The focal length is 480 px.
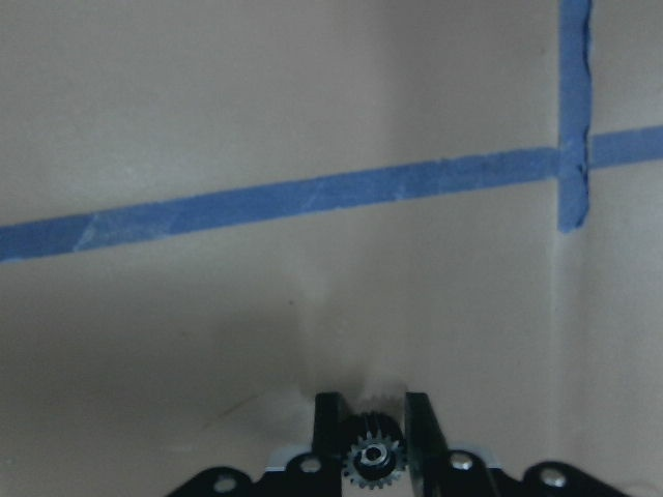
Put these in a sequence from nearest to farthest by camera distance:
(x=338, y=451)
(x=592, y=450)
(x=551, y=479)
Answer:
(x=551, y=479) < (x=338, y=451) < (x=592, y=450)

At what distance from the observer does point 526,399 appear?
163 millimetres

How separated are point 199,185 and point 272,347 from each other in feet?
0.175

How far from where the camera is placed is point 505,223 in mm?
145

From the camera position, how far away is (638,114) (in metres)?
0.140

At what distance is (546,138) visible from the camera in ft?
0.455

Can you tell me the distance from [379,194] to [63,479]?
0.135m

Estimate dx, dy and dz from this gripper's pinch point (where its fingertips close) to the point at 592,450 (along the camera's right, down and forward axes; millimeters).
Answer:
(81, 15, 13)

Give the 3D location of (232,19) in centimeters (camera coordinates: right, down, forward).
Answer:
(-2.6, -5.9, 12.2)

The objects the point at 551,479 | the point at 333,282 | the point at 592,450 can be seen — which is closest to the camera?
the point at 551,479

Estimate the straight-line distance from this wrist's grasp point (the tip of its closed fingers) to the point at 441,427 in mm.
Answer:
24

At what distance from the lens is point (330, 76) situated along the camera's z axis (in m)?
0.128

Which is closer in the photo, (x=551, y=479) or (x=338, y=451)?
(x=551, y=479)

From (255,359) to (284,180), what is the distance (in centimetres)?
5.6

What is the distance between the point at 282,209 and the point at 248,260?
0.059 feet

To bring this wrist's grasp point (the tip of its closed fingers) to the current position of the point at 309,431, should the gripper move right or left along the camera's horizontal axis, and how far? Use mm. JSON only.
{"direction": "left", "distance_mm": 21}

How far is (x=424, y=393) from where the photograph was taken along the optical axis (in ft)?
0.505

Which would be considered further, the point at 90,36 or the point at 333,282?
the point at 333,282

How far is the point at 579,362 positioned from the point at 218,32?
0.151m

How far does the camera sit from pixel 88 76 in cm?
12.2

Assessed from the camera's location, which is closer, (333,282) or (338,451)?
(338,451)

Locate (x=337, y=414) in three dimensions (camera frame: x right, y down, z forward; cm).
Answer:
(0.1, 4.9, 14.2)

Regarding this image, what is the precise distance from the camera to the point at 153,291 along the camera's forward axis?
0.139 m

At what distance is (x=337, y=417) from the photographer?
140 millimetres

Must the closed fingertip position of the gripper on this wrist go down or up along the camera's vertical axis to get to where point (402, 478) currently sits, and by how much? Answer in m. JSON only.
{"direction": "down", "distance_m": 0.022}

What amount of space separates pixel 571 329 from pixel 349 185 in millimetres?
88

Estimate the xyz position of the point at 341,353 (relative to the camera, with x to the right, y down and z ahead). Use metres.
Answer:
(0.002, 0.032, 0.151)
